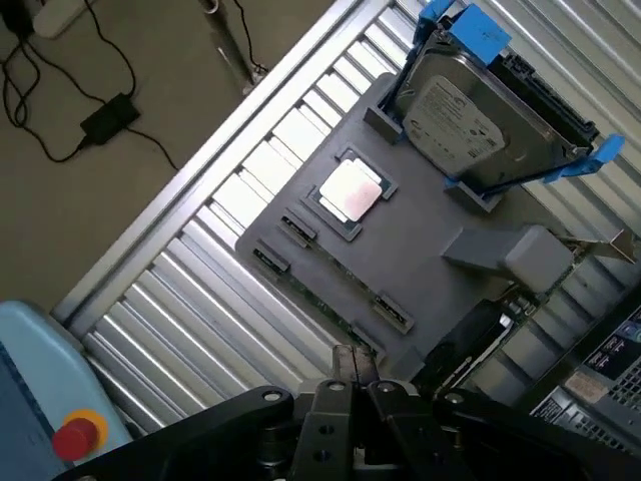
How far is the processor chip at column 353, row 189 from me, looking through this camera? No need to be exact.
~33cm
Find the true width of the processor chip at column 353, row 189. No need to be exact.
~4cm
